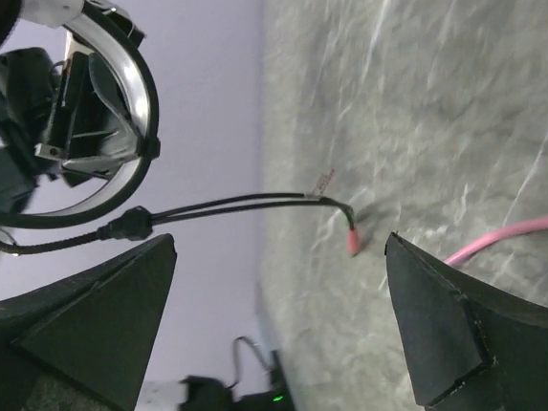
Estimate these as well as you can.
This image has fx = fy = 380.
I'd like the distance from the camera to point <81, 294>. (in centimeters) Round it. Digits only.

9

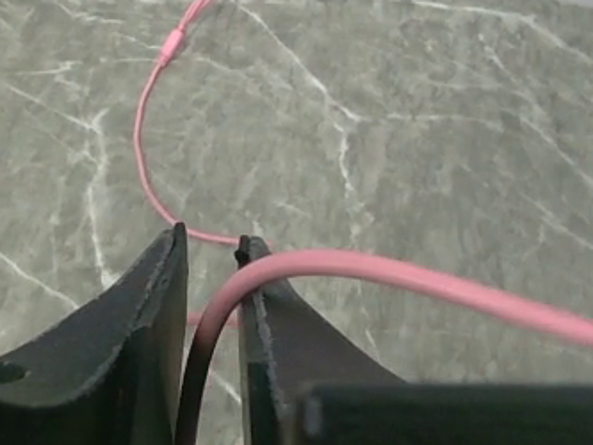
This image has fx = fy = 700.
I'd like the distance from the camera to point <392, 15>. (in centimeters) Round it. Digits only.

59

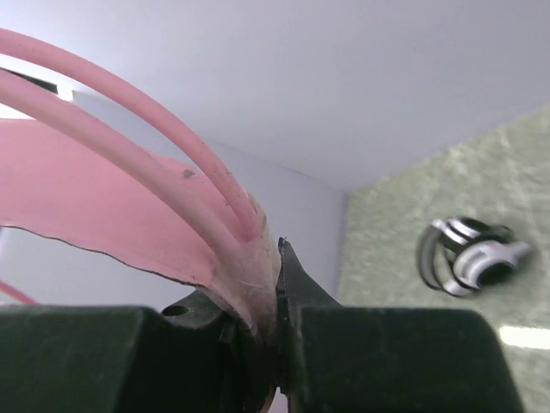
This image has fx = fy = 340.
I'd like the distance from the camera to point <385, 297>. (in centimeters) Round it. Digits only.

86

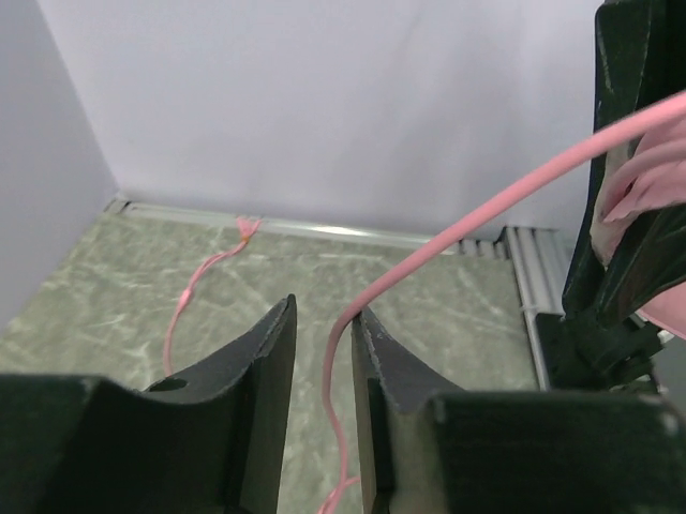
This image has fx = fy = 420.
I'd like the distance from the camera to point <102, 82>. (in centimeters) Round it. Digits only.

63

